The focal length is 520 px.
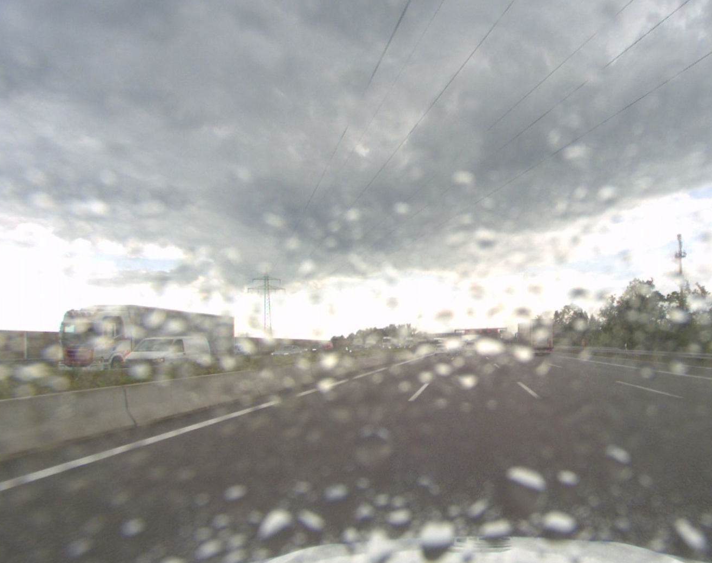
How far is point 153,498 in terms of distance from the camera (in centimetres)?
555

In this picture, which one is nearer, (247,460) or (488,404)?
(247,460)

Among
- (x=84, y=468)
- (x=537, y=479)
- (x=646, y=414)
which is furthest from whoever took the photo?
(x=646, y=414)

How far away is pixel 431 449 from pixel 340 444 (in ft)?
5.07

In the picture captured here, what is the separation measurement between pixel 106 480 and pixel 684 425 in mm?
8588

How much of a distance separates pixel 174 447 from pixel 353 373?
63.2 feet

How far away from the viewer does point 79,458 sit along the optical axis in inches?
312

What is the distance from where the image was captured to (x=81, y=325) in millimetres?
32803

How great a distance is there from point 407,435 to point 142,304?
30232 mm

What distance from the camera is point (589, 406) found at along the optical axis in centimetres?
1113

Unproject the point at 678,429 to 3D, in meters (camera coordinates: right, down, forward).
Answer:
(5.33, 2.40, 7.62)

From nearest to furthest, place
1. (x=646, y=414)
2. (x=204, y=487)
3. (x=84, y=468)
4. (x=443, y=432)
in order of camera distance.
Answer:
(x=204, y=487), (x=84, y=468), (x=443, y=432), (x=646, y=414)

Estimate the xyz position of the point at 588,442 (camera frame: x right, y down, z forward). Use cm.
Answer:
(340, 232, 700)

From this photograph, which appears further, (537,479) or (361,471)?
(361,471)

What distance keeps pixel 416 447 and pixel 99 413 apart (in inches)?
233

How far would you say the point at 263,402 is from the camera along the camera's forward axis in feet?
48.4

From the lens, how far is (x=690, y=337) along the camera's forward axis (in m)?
41.4

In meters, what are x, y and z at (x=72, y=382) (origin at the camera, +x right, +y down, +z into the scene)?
(-6.02, 2.27, 12.82)

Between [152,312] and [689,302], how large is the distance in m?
60.5

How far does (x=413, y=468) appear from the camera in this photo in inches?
242

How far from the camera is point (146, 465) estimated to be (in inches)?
283

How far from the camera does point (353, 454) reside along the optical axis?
7.18 metres

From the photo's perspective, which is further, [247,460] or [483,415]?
[483,415]
